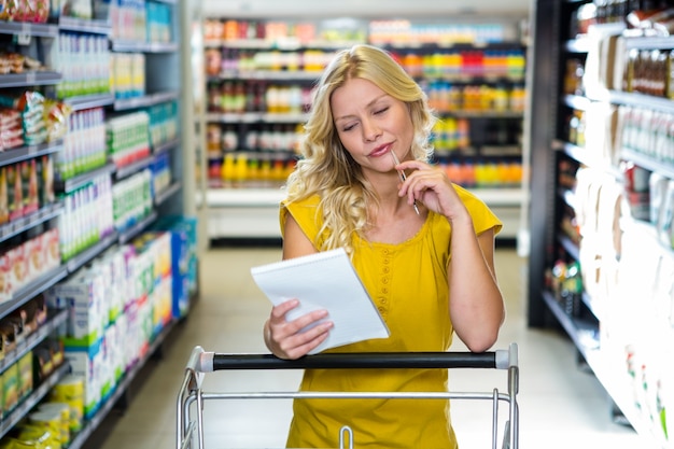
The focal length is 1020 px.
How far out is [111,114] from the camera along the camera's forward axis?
6137 millimetres

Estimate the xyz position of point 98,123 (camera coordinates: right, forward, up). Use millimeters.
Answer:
(-1118, 4777, 474)

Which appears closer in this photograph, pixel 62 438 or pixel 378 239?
pixel 378 239

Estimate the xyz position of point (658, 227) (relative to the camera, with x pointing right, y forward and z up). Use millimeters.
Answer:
(1213, 3846, -12)

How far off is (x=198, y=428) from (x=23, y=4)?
2.19m

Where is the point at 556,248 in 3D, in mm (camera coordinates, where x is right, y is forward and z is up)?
(1424, 6625, -154)

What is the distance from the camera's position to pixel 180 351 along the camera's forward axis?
6.02 m

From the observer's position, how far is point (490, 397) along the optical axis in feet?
6.35

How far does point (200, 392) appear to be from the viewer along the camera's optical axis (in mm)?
1961

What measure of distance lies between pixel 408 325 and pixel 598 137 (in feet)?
10.3

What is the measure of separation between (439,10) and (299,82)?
1.56 metres

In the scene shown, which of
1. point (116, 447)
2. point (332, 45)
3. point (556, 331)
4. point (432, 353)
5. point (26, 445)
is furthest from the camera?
point (332, 45)

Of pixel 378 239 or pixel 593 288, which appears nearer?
pixel 378 239

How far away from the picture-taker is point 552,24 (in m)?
6.29

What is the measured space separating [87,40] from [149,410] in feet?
5.88

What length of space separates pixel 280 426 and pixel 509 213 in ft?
16.4

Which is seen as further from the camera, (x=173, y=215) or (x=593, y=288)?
(x=173, y=215)

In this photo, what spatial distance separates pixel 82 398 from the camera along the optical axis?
4.19 metres

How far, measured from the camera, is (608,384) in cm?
455

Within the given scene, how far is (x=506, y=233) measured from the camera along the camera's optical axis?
30.8ft

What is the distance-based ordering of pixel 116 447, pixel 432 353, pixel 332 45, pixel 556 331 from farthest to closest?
pixel 332 45 > pixel 556 331 > pixel 116 447 > pixel 432 353

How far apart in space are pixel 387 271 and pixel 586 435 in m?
2.74

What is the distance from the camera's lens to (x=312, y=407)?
88.5 inches
